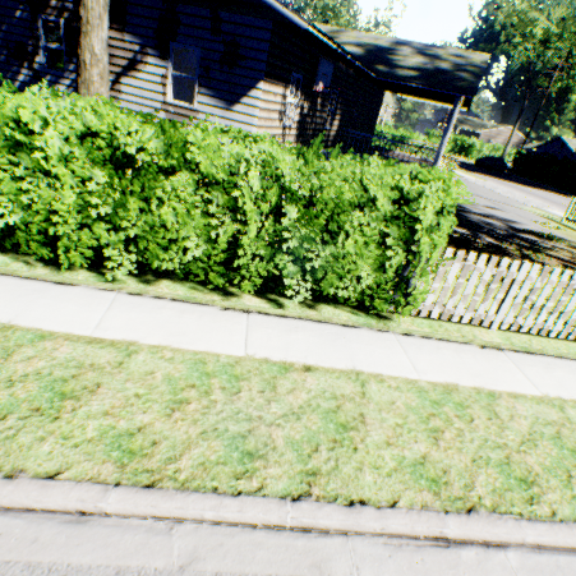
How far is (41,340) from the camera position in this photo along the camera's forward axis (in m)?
4.28

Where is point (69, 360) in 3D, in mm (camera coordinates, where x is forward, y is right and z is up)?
(4068, -2223, -754)

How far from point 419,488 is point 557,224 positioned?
2276cm

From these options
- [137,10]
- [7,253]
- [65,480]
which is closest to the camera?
[65,480]

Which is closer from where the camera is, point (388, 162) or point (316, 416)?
point (316, 416)

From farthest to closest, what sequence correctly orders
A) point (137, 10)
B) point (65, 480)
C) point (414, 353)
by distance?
point (137, 10) > point (414, 353) > point (65, 480)

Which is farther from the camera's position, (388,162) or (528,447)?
(388,162)

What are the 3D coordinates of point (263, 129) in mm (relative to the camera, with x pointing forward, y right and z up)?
(13104, -757, 4782)

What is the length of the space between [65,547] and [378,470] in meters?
2.52

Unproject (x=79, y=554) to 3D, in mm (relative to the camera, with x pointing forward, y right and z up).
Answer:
(2503, -1370, -1759)

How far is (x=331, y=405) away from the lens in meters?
4.27

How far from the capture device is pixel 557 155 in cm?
6127

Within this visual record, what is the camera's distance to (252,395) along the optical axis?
13.6 ft

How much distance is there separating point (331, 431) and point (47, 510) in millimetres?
2440

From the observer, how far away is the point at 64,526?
104 inches

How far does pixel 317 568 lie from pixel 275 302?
4.21m

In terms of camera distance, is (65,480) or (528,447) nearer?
(65,480)

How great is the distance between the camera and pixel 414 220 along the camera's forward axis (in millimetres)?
7137

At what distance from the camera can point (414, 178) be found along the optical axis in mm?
6890

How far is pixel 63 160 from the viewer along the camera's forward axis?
5358 mm

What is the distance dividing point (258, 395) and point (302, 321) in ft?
6.28

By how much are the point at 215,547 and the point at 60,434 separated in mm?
1563

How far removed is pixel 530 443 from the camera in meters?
4.37
